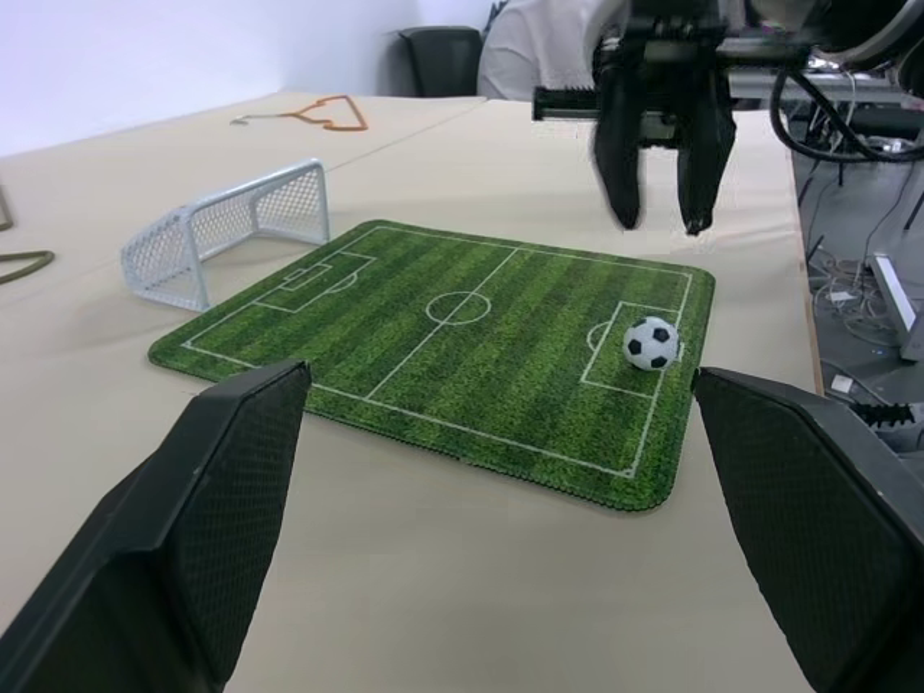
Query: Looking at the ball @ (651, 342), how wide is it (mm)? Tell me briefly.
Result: Edge to edge, the ball @ (651, 342) spans 23 mm.
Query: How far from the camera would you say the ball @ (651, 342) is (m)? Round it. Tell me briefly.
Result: From the lens, the ball @ (651, 342) is about 0.23 m away.
